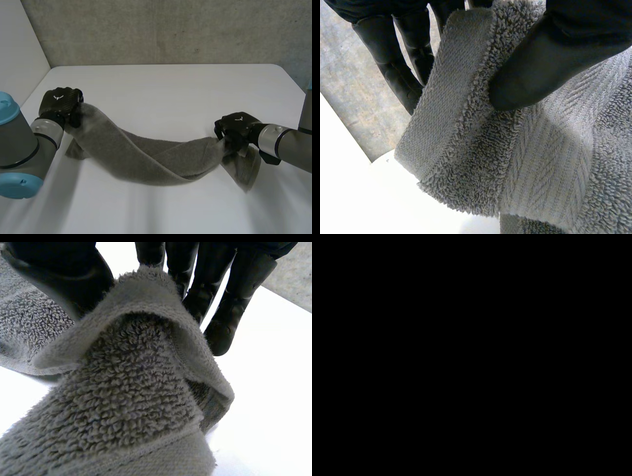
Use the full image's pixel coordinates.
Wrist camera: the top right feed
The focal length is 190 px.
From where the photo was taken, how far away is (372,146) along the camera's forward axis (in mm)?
634

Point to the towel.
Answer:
(467, 122)

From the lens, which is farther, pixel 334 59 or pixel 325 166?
pixel 334 59

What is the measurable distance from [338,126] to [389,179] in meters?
0.262

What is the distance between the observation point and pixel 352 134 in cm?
61.1

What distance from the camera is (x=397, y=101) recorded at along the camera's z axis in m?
0.616

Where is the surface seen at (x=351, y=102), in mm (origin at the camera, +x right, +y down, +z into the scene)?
(-387, -50, 590)

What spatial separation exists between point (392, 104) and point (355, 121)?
0.418ft

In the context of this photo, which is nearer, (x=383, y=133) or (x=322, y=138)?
(x=322, y=138)

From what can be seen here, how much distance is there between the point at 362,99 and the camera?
1.949 ft

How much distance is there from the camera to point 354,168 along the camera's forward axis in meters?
0.534

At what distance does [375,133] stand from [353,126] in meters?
0.068

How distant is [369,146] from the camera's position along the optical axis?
0.630 meters

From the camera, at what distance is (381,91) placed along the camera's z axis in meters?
0.600

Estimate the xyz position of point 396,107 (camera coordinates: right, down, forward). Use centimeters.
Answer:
(-26.1, -3.6, 62.1)

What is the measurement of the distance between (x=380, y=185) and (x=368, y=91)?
312 millimetres

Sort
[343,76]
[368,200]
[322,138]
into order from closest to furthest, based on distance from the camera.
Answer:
[368,200] → [322,138] → [343,76]

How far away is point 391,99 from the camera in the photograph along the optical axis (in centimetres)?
61.2
